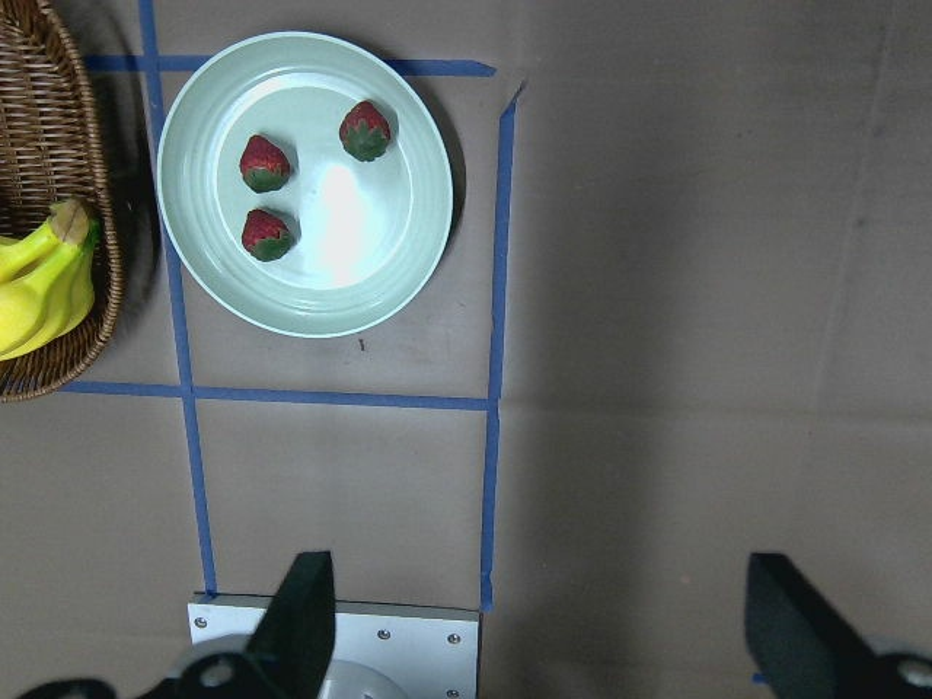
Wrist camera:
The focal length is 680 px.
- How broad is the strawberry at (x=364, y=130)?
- Approx. 3.3 cm
